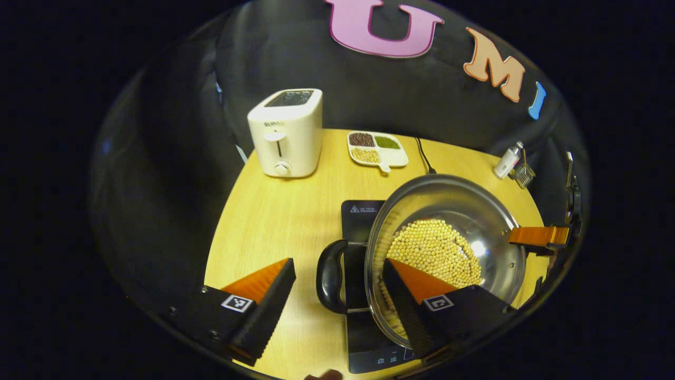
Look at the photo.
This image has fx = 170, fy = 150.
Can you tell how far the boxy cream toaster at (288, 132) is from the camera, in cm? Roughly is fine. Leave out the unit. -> 25
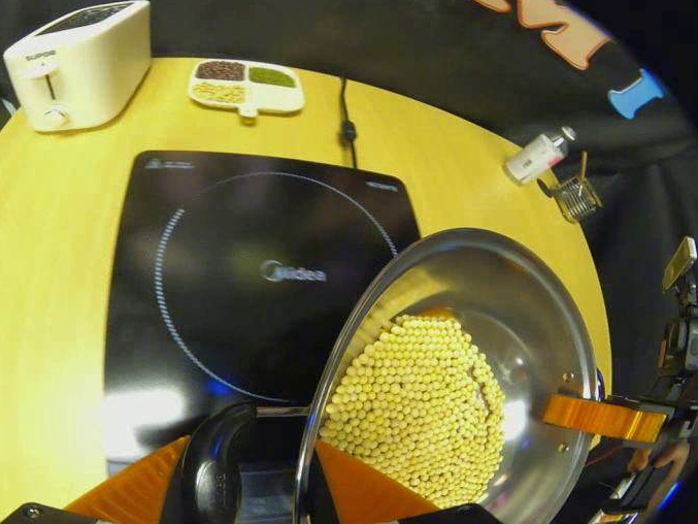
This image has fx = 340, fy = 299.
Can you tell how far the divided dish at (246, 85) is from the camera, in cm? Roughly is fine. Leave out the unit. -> 38
